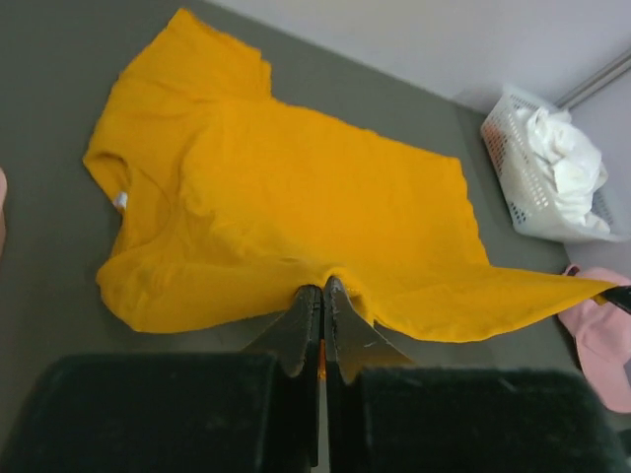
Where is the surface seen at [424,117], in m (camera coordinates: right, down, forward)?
(0.213, -0.244, 0.785)

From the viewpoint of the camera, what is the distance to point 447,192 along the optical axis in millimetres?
687

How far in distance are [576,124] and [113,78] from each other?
37.98 inches

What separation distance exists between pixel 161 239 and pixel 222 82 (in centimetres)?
26.8

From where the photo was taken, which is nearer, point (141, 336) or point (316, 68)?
point (141, 336)

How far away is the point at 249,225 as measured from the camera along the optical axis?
448 millimetres

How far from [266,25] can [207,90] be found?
23.1 centimetres

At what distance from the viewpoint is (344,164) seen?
58.7cm

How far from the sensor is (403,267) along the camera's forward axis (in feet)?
1.803

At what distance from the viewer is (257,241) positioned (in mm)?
436

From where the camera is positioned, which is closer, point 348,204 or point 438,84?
point 348,204

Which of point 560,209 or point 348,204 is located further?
point 560,209

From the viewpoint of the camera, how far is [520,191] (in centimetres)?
75.9

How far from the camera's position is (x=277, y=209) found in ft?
1.598

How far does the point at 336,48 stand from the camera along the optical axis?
726 mm

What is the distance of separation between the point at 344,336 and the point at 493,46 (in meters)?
0.850

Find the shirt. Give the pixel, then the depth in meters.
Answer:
(286, 207), 0.496 meters

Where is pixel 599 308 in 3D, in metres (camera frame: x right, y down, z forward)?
(0.495, 0.127, 0.674)
